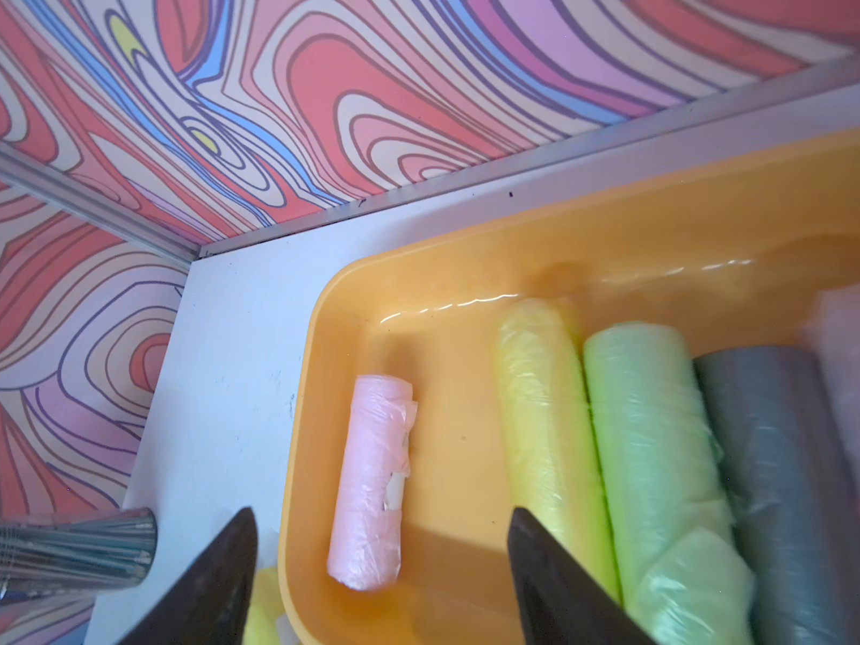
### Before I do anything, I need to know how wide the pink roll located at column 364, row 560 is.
49 mm

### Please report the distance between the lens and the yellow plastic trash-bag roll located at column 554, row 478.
196 mm

